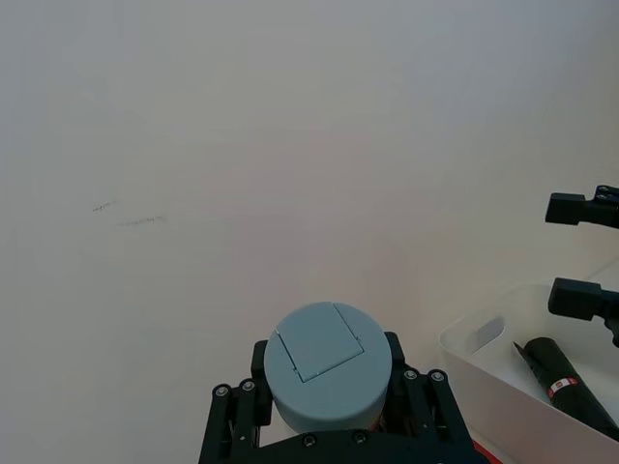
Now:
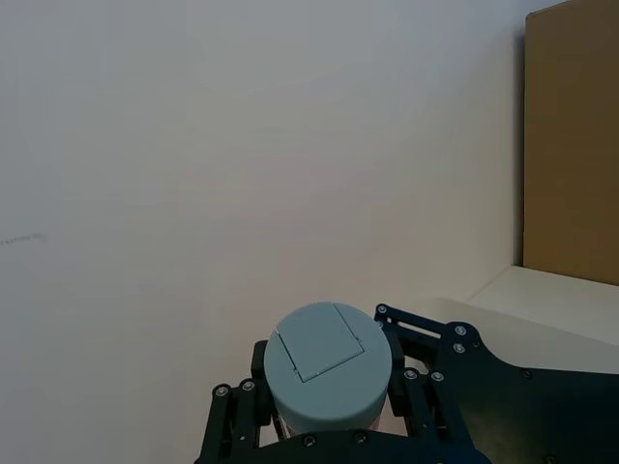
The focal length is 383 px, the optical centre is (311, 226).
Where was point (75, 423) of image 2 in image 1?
[190, 383]
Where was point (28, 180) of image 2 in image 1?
[150, 167]
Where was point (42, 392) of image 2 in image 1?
[163, 354]
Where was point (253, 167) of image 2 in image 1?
[345, 150]
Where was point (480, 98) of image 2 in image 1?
[594, 63]
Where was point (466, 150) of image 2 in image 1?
[575, 123]
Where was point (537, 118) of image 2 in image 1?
out of view
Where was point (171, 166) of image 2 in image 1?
[269, 151]
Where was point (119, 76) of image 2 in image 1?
[222, 68]
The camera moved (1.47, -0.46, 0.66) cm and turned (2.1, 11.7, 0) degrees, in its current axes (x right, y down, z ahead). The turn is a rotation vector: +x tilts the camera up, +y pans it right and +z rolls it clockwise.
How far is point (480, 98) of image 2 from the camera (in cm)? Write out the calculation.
In image 1: (594, 63)
Lens distortion: small
Corrected for the turn = (594, 63) rotated by (-2.1, -11.7, 0) degrees = (485, 97)
Shift in x = 485 - 480 = 5 px, too small to triangulate
Estimated depth ~ 70.7 cm
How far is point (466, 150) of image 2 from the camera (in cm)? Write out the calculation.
In image 1: (575, 123)
Lens distortion: small
Corrected for the turn = (575, 123) rotated by (-2.1, -11.7, 0) degrees = (471, 148)
Shift in x = 471 - 466 = 5 px, too small to triangulate
Estimated depth ~ 70.3 cm
